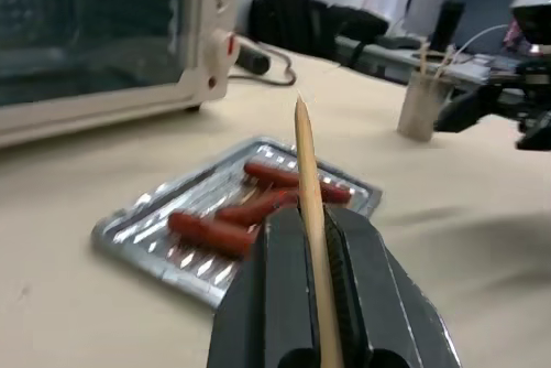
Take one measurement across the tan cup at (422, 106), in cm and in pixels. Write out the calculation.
Actual span ~ 8.2 cm
Edges: (412, 139), (433, 76)
Span in pixels = sqrt((433 - 412)**2 + (139 - 76)**2) = 66 px
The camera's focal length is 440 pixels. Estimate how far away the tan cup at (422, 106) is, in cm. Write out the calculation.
Distance from the camera = focal length * actual span / span in pixels = 440 * 8.2 / 66 = 54.7 cm
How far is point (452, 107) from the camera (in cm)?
39.3
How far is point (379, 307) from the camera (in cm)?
6.5
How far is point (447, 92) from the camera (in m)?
0.54
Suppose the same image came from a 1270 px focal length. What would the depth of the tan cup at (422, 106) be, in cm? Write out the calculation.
Distance from the camera = focal length * actual span / span in pixels = 1270 * 8.2 / 66 = 157.8 cm
